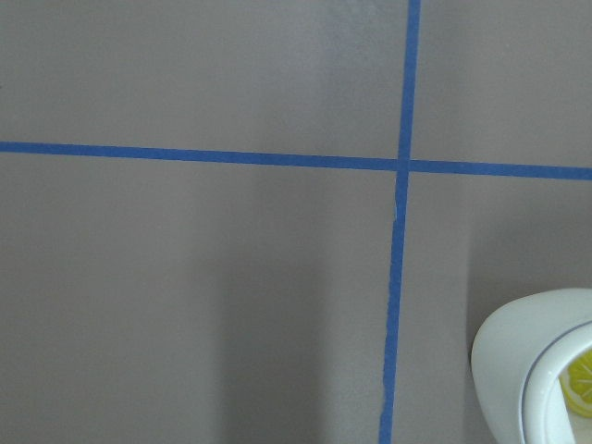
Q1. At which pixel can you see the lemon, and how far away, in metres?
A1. (579,381), 0.325 m

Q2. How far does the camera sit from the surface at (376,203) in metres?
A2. Roughly 0.360 m from the viewpoint.

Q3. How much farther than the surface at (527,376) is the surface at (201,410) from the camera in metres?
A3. Around 0.151 m deeper.

